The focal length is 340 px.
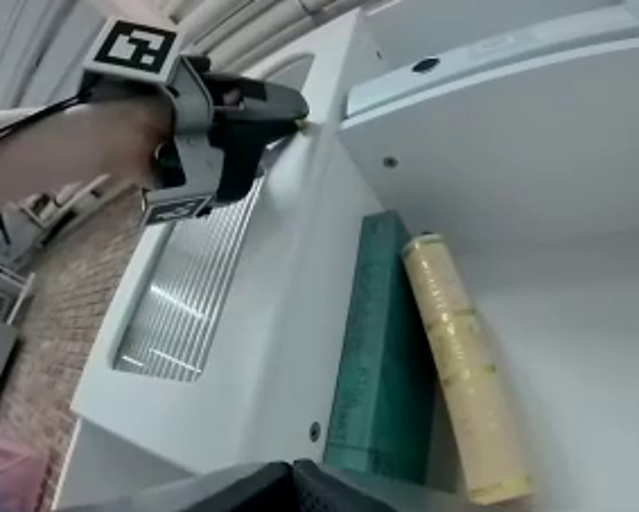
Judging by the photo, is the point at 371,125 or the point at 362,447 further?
the point at 371,125

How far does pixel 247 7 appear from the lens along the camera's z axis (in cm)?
114.7

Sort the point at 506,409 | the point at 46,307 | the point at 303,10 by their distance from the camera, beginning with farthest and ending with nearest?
the point at 46,307
the point at 303,10
the point at 506,409

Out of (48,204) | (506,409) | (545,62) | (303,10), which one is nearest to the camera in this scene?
(506,409)

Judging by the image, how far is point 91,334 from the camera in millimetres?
1221

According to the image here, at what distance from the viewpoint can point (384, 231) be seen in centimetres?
34.8

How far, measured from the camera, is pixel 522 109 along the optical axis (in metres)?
0.277

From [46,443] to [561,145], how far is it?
1710mm

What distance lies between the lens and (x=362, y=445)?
0.233m

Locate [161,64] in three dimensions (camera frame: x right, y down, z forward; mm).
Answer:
(-116, -148, 227)

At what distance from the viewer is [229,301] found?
26.1 cm

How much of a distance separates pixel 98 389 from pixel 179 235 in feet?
0.675

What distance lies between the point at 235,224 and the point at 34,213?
353.7 centimetres

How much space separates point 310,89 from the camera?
0.400 metres

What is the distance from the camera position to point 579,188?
324 millimetres

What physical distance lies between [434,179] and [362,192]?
8.1 centimetres

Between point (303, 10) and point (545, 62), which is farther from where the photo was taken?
point (303, 10)

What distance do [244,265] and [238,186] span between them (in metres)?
0.086

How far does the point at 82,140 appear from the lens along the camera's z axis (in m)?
0.221

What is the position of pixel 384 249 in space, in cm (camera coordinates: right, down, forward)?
(6.4, -0.7, 33.4)

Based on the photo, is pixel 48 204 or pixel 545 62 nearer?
pixel 545 62

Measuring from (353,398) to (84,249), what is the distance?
2364 millimetres

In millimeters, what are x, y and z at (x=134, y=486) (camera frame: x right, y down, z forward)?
(-248, 311, 362)
